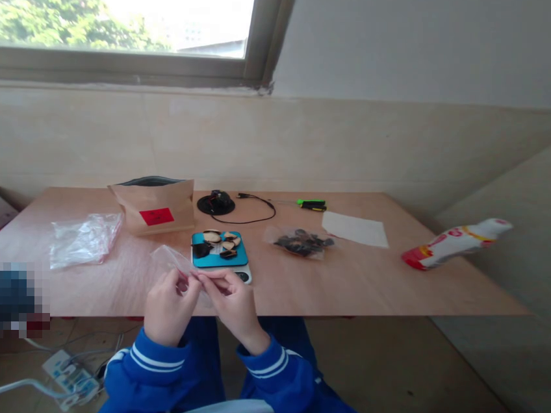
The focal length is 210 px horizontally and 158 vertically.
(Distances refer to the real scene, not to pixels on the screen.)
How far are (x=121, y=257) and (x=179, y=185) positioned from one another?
0.919 ft

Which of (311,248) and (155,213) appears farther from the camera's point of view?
(311,248)

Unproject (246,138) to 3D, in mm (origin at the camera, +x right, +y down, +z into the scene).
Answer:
(-87, -258, 610)

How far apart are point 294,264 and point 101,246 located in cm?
48.1

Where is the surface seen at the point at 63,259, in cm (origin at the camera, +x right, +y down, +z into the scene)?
(-47.4, 16.1, 35.0)

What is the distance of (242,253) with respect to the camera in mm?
482

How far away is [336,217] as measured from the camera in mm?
731

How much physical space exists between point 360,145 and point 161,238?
26.82 inches

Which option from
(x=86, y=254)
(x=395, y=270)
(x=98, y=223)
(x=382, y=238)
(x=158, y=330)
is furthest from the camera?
(x=382, y=238)

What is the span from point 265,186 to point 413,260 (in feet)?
1.557

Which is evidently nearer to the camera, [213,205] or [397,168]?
[213,205]

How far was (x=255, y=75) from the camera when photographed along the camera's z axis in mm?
501

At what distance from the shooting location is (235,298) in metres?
0.267

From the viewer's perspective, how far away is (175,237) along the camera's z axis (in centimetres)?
51.3

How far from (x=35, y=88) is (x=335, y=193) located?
0.931m

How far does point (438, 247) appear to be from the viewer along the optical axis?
0.569 meters

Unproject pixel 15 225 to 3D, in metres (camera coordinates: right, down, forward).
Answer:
(-0.704, 0.064, 0.390)

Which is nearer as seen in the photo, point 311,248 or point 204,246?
point 204,246

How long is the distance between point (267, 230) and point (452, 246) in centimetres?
37.4

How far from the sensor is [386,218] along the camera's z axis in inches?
31.06

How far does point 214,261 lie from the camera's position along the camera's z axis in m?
0.447

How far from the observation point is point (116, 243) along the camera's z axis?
44.0 cm

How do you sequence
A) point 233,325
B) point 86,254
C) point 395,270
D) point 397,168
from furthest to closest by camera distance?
point 397,168 > point 395,270 > point 86,254 > point 233,325
